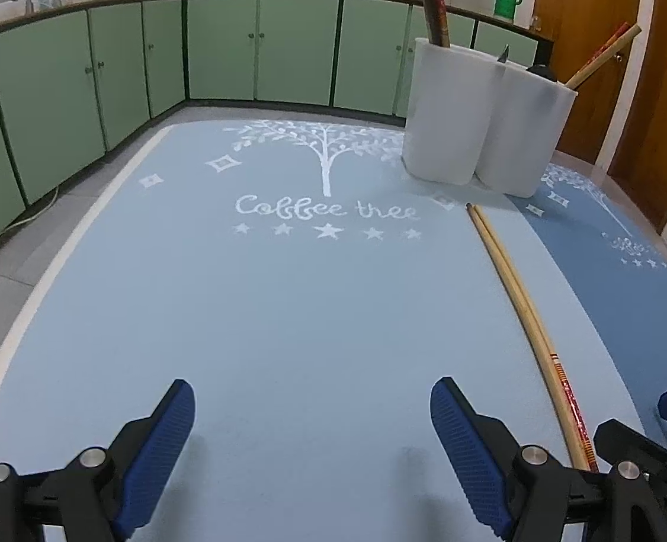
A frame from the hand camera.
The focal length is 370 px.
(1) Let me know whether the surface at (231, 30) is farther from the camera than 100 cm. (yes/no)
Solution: yes
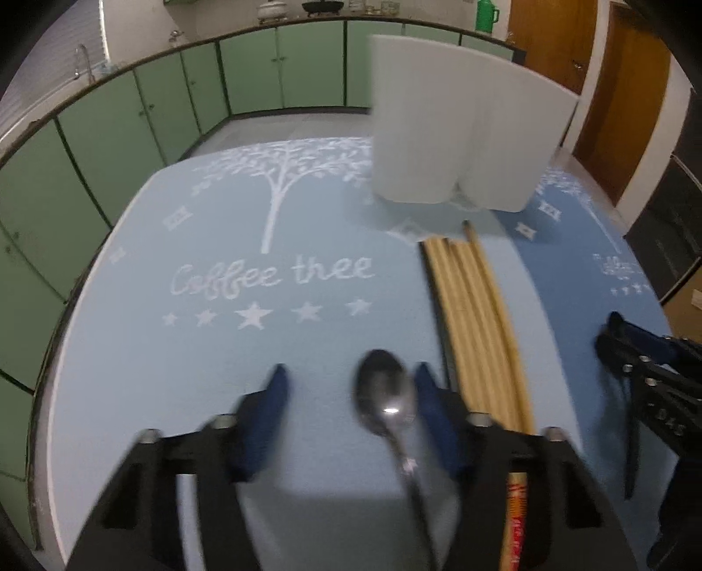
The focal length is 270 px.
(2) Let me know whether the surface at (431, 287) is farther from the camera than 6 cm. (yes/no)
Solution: yes
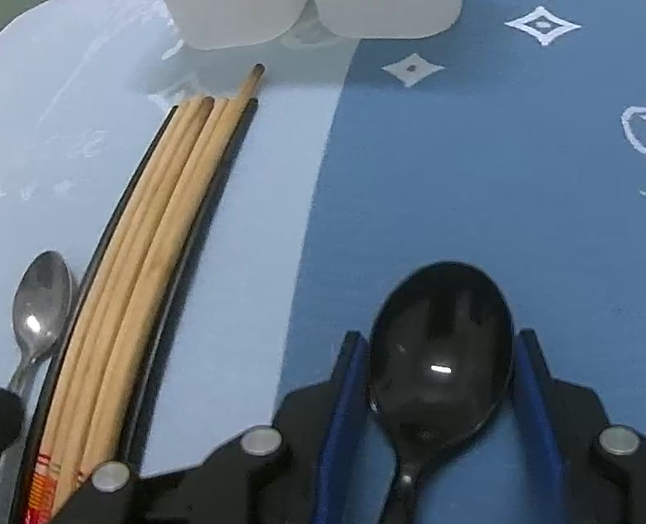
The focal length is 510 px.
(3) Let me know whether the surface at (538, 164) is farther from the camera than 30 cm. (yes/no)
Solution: no
